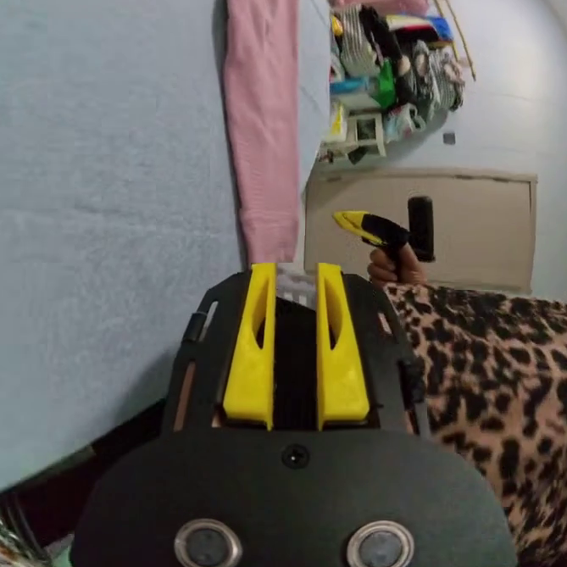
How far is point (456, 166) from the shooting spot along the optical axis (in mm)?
1406

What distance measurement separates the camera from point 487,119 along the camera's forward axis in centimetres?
115.2

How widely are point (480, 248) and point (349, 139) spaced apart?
1.284 metres

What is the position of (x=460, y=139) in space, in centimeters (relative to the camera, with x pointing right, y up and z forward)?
(136.5, 110.1, 132.7)

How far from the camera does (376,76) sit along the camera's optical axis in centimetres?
107.8

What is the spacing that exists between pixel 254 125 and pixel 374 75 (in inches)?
59.68

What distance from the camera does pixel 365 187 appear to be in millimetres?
1809

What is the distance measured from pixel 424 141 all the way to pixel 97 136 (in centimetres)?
210.1

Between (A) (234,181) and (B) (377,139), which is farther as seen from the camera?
(B) (377,139)

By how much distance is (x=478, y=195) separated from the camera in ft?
4.480

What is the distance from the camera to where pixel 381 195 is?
1.761m

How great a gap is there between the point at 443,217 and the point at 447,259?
12.96 inches

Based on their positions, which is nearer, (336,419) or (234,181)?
(336,419)

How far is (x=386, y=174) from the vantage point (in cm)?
170.1

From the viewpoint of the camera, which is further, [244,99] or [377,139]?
[377,139]

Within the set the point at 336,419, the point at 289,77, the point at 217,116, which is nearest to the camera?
the point at 336,419

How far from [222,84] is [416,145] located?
1957 millimetres

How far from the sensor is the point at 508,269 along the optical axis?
4.371ft

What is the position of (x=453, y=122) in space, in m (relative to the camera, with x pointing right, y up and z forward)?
(1.325, 1.246, 1.310)

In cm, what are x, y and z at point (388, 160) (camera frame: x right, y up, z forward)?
(84.3, 98.5, 166.1)

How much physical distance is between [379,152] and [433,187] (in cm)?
50.5

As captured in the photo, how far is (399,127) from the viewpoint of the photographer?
132.2 cm

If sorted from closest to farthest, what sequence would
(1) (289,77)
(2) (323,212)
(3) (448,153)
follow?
(1) (289,77)
(3) (448,153)
(2) (323,212)
